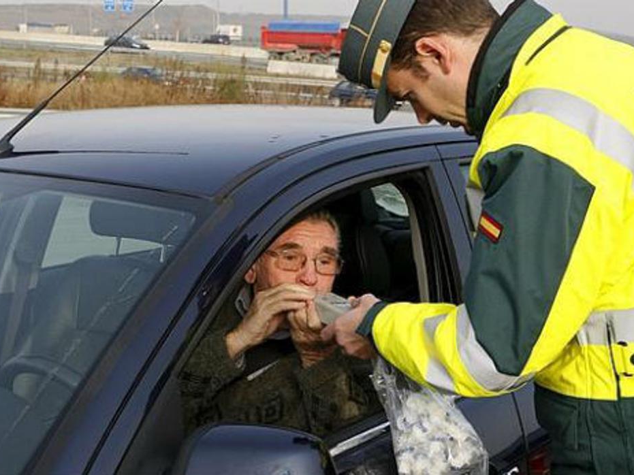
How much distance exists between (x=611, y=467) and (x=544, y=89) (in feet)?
2.30

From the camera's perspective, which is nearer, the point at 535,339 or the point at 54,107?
the point at 535,339

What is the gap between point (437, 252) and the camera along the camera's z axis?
243 cm

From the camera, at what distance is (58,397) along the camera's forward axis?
5.32 feet

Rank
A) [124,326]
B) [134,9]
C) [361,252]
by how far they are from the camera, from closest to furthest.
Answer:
1. [124,326]
2. [361,252]
3. [134,9]

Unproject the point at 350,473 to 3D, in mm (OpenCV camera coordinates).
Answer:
(62, 443, 1842)

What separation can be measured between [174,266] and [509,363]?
0.59 m

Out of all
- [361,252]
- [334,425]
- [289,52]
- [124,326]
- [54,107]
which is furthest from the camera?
[289,52]

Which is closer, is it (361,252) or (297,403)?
(297,403)

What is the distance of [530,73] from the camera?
1.72 metres

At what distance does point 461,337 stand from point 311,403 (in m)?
0.57

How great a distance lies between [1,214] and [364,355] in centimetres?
83

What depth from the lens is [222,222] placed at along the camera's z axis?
5.77 ft

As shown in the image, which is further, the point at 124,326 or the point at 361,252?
the point at 361,252

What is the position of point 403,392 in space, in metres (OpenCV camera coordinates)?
(0.17, 0.30, 1.93)

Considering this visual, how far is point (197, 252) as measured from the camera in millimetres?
1704

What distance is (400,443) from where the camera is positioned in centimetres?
190

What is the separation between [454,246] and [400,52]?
67 centimetres

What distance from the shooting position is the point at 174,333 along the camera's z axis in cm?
160

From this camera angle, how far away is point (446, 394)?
1.80m

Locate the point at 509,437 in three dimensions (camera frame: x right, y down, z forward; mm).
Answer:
(432, 450, 2217)

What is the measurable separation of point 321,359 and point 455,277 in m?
0.41

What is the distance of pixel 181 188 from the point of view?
6.13 feet
